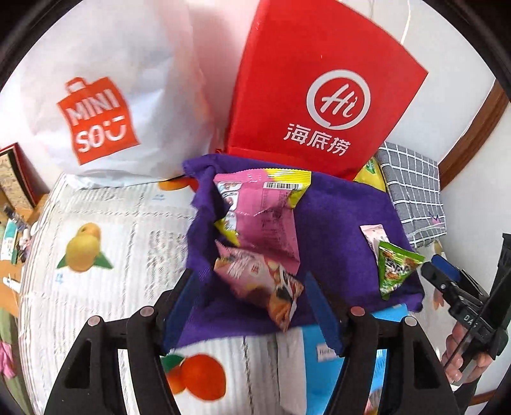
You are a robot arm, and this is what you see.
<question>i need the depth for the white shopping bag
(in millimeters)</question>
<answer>approx. 116 mm</answer>
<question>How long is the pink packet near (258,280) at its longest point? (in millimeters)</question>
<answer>approx. 84 mm</answer>
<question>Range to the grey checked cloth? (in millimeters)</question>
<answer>approx. 346 mm</answer>
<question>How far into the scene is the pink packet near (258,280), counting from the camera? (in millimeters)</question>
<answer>approx. 150 mm</answer>
